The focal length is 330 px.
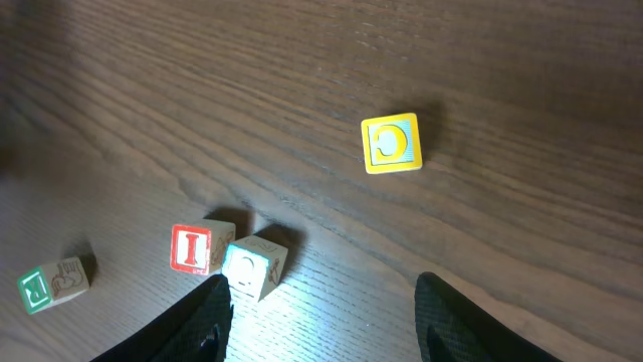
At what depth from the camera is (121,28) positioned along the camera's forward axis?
0.868 feet

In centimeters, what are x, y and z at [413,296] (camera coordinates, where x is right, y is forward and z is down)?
(5.8, 19.9, 7.2)

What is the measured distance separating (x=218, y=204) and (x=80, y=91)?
6.53 inches

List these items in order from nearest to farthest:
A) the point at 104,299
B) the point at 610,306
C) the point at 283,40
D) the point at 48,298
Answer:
the point at 610,306 < the point at 283,40 < the point at 48,298 < the point at 104,299

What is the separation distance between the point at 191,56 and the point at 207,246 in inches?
5.65

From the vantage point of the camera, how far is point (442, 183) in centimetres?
19.5

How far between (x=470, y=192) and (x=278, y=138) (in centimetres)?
12.7

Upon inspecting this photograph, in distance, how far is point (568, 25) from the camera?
177 mm

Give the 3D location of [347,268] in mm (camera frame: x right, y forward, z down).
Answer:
(19, 211, 58)

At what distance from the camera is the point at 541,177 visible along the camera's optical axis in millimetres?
180

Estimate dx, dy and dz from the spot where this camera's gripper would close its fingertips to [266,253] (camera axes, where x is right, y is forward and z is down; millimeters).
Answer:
(-32, 106, 11)

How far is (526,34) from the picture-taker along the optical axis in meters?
0.182

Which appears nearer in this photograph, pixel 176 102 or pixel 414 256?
pixel 414 256

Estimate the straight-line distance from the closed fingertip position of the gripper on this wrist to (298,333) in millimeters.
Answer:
144

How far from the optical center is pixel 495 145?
18.7cm

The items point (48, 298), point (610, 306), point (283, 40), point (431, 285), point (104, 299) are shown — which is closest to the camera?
point (431, 285)

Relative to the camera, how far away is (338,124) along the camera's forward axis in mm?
213

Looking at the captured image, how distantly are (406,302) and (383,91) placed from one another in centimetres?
13.2

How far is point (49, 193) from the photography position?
28.7 cm

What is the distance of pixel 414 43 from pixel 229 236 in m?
0.174

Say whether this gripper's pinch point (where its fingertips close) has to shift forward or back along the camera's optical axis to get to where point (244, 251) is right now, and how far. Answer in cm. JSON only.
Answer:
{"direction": "forward", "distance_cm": 10.2}

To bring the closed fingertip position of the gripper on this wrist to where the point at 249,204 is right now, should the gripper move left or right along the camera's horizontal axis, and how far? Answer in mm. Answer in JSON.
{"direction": "left", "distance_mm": 48}

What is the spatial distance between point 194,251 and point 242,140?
8.2cm

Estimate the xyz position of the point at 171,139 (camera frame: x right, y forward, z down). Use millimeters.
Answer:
(-113, 250, -31)

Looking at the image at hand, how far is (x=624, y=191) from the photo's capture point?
0.556ft

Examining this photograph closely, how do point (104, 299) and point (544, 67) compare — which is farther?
point (104, 299)

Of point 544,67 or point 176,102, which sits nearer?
point 544,67
